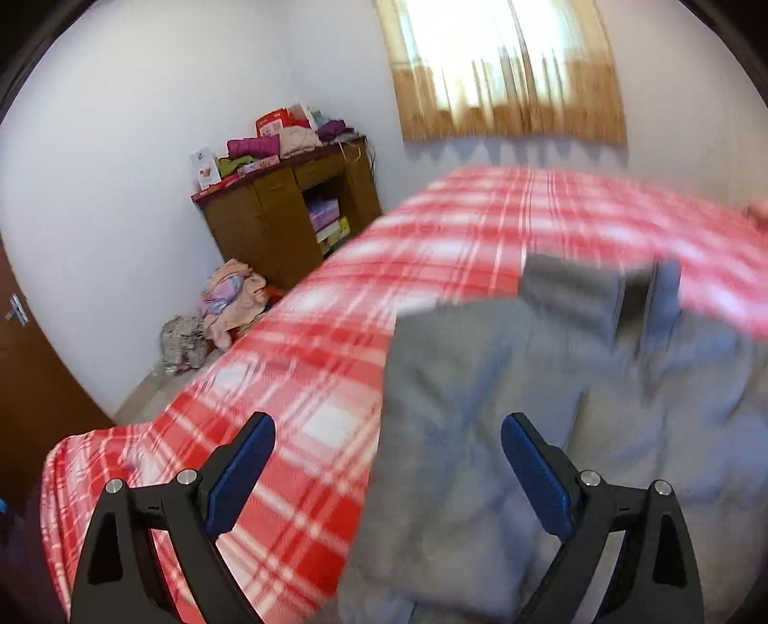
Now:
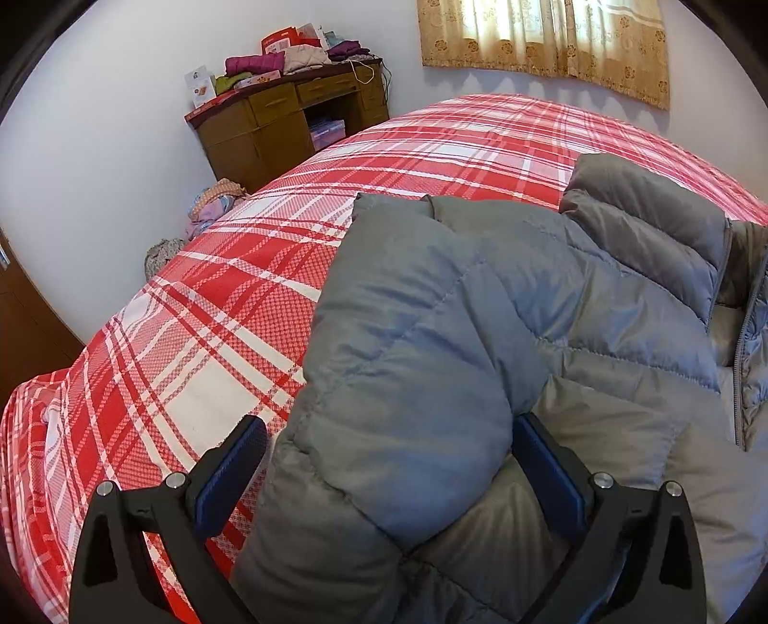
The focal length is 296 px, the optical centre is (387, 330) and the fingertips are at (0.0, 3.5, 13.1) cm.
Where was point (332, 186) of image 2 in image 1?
[368, 288]
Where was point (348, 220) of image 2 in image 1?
[390, 317]
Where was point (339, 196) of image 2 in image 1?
[376, 296]
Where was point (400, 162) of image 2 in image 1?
[411, 264]
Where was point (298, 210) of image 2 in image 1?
[349, 308]
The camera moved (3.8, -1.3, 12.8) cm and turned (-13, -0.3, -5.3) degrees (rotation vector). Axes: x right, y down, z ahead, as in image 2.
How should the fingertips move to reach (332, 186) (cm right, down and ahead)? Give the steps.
Match in image 1: (368, 288)
Lens distortion: too large to triangulate
Depth ≈ 26.3 cm
Right of the camera ≈ -5.3 cm
Down from the camera ≈ -14.2 cm
From the fingertips = (right, down, depth) - fingertips = (-5.3, -14.2, 26.3) - (0.0, 3.5, 13.1) = (-5.3, -17.7, 13.2) cm
Between the fingers? no
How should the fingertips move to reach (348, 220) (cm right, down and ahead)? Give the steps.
Match in image 1: (390, 317)
Lens distortion: small
Corrected for the turn = (390, 317) rotated by (13, 0.3, 5.3) degrees = (396, 248)
Parallax in x = 396 - 348 = 48 px
Pixels from centre = 396 - 387 = 9 px
Depth = (focal length · move right - pixels from centre · move ahead) / parallax = (296 · 3.8 - 9 · 12.8) / 48 = (1124.8 - 115.2) / 48 = 1009.6 / 48 = 21.0 cm
Right of the camera ≈ -2.9 cm
Down from the camera ≈ -8.3 cm
From the fingertips = (right, down, depth) - fingertips = (-2.9, -8.3, 21.0) - (0.0, 3.5, 13.1) = (-2.9, -11.8, 7.9) cm
Between the fingers? no
